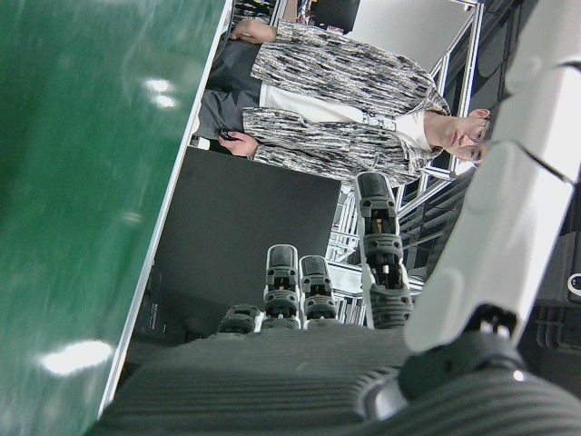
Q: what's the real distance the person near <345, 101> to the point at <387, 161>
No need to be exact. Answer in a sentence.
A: From the person near <345, 101> to the point at <387, 161> it is 253 mm.
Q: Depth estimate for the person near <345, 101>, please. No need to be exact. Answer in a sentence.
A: The person near <345, 101> appears at a camera distance of 1430 mm.
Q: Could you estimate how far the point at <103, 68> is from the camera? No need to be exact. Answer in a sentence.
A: The point at <103, 68> appears at a camera distance of 165 mm.
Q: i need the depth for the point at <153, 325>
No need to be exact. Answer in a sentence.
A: The distance between the lens and the point at <153, 325> is 629 mm.
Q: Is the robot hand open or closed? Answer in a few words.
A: Open, with fingers extended
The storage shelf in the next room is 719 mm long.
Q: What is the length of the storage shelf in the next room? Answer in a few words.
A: 719 mm
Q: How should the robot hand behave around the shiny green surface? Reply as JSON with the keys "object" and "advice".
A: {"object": "shiny green surface", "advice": "Approach slowly and touch it lightly, so the fingers don't scratch or bump it."}
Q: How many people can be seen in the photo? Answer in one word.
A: One
